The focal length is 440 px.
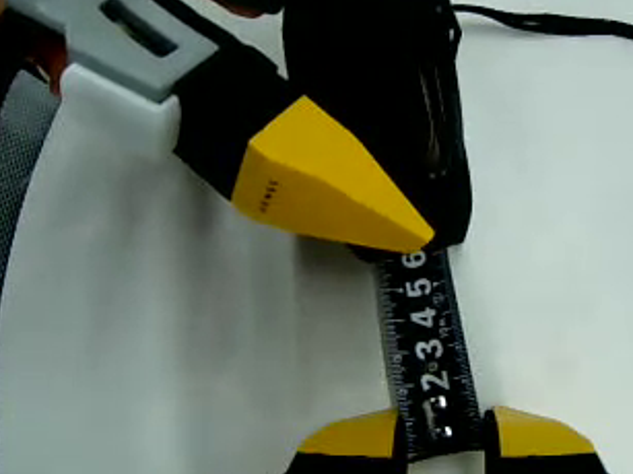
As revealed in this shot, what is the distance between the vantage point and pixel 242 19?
0.26 m

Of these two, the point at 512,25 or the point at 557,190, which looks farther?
the point at 512,25

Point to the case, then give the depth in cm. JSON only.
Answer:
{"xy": [386, 77], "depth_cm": 10.2}

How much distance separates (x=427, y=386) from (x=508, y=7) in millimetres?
198

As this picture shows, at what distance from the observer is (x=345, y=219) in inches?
4.02

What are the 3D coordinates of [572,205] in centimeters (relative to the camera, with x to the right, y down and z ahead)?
(9.2, -1.1, 13.8)

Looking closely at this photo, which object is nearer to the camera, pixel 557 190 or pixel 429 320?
pixel 429 320

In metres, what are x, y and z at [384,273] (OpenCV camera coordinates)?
(0.021, 0.011, 0.135)

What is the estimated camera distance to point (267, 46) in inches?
9.25

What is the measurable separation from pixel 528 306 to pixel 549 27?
5.55 inches

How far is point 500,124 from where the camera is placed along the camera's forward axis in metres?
0.16

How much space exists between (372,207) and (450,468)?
8.5 centimetres

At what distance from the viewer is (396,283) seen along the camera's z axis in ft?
0.42

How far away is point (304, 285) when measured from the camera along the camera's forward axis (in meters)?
0.16

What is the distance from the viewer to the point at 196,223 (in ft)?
0.63

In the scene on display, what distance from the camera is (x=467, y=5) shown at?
0.19 meters

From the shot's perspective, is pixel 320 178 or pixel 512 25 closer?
pixel 320 178

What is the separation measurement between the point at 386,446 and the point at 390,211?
0.178 feet
